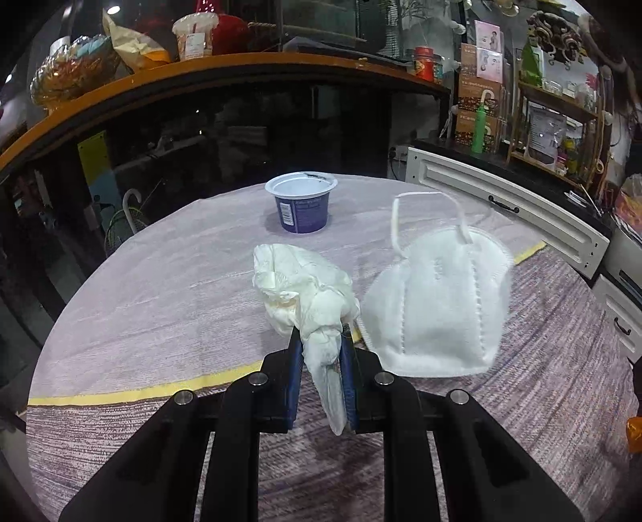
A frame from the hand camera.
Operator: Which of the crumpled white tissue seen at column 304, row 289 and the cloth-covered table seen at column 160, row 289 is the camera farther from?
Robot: The cloth-covered table is farther.
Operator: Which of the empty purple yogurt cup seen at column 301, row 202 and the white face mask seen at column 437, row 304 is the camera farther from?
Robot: The empty purple yogurt cup is farther.
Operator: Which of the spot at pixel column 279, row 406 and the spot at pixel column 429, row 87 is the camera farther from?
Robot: The spot at pixel column 429, row 87 is farther.
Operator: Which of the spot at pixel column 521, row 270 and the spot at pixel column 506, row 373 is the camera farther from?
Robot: The spot at pixel column 521, row 270 is farther.
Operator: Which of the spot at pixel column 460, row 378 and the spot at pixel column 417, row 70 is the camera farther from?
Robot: The spot at pixel column 417, row 70 is farther.
